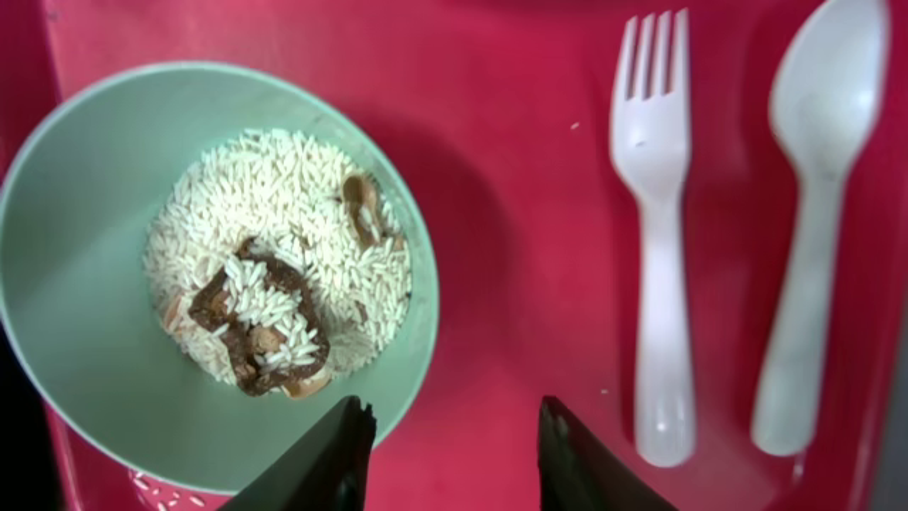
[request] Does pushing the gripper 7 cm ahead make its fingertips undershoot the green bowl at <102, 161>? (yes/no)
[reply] No.
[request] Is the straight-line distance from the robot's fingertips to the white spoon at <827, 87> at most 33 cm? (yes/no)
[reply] Yes.
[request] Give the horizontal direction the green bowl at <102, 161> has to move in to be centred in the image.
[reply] right
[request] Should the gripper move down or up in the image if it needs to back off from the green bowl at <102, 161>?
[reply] down
